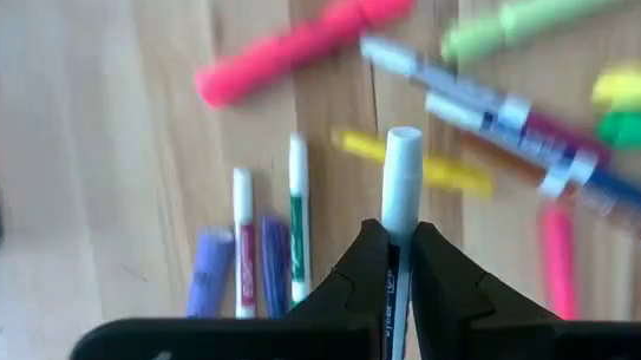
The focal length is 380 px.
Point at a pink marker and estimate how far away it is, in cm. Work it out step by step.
Position in the image: (380, 2)
Endpoints: (302, 25), (319, 57)
Span in the image = sqrt((319 - 302)^2 + (57 - 25)^2) = 36 px
Real span ≈ 1.7 cm
Distance = focal length * real span / span in the image = 380 * 1.7 / 36 = 17.9 cm
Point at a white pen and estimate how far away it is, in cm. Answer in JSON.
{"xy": [241, 174], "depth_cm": 20.9}
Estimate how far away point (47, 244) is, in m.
0.233
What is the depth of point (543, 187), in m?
0.195
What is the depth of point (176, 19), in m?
0.208
